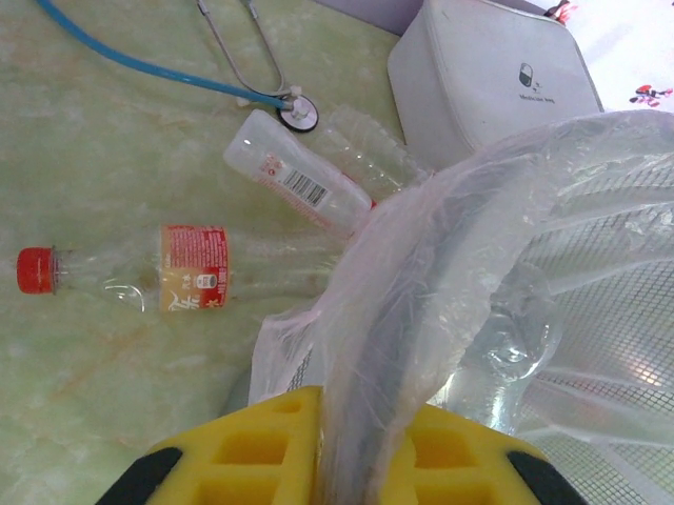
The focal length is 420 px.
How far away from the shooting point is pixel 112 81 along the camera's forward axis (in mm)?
362

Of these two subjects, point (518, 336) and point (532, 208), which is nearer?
point (532, 208)

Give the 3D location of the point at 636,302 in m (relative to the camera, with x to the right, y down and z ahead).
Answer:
(0.141, 0.024, 0.192)

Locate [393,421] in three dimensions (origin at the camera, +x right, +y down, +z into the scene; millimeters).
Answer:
(9, 28, 68)

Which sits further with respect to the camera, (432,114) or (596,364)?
(432,114)

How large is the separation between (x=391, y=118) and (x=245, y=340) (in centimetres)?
30.9

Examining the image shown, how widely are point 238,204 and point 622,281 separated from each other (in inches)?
11.56

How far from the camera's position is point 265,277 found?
362 mm

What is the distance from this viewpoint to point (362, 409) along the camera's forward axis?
0.070m

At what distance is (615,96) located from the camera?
68.1 centimetres

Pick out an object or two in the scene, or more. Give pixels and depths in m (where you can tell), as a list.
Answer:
- red-capped bottle (127, 276): 0.313 m
- clear white-labelled bottle (300, 184)

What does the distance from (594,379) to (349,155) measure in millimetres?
301

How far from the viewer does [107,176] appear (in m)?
0.335

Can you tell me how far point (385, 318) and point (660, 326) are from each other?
0.182 meters

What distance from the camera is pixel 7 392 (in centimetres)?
26.5

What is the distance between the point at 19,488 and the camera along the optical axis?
0.253 meters

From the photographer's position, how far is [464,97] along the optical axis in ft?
1.359

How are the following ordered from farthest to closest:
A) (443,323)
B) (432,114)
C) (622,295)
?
(432,114)
(622,295)
(443,323)
